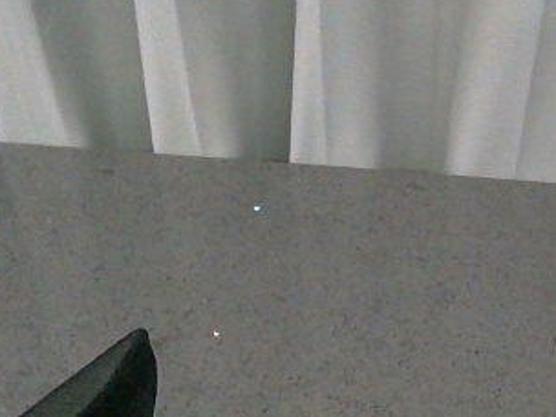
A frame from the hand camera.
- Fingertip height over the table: 26.2 cm
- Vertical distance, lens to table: 33.3 cm
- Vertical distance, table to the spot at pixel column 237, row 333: 0.0 cm
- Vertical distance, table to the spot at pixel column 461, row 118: 5.6 cm
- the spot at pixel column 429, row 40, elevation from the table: 12.0 cm
